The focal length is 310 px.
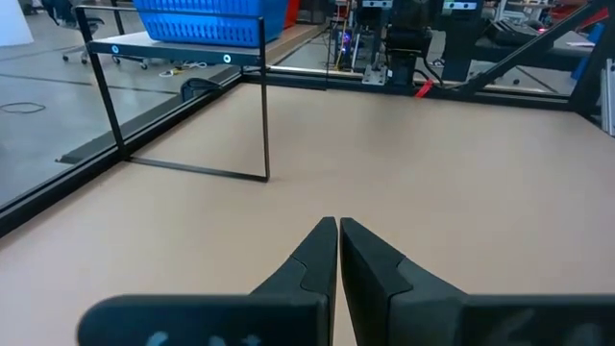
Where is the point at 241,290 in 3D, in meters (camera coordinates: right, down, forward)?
(-0.056, 0.095, 0.255)

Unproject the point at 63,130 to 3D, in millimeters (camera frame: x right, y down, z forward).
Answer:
(-1577, -291, 1970)

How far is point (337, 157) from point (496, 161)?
9.45 inches

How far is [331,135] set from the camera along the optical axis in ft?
1.71

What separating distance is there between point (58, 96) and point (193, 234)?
2.93 m

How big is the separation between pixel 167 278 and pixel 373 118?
454 mm

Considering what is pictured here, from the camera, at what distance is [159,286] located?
257 mm

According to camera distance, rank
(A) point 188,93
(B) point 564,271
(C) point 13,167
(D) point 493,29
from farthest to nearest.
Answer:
(C) point 13,167, (D) point 493,29, (A) point 188,93, (B) point 564,271

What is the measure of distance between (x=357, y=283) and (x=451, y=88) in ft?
2.37

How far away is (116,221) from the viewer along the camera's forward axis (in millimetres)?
321

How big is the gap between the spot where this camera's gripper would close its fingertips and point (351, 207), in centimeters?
25.0

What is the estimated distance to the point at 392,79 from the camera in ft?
2.32

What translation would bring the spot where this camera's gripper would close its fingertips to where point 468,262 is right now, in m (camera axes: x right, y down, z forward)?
(0.140, 0.063, 0.183)

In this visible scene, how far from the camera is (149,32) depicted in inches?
12.91

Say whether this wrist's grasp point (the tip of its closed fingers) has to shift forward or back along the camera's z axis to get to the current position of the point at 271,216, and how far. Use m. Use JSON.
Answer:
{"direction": "forward", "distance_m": 0.227}

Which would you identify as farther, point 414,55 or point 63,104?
point 63,104

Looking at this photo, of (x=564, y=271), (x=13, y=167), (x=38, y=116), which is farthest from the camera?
(x=38, y=116)

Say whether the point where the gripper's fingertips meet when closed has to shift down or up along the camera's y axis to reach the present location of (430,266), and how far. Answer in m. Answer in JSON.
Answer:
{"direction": "down", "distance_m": 0.066}

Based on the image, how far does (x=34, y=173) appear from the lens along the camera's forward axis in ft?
5.12

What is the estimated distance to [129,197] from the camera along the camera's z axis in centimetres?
35.6

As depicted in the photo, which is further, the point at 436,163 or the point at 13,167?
the point at 13,167

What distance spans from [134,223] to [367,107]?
1.585ft

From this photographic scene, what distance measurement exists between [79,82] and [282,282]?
3385 mm

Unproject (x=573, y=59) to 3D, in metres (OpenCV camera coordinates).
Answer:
(0.587, -0.260, 0.687)

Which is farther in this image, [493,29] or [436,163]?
[493,29]

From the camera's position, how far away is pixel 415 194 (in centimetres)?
38.5

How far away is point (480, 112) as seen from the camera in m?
0.64
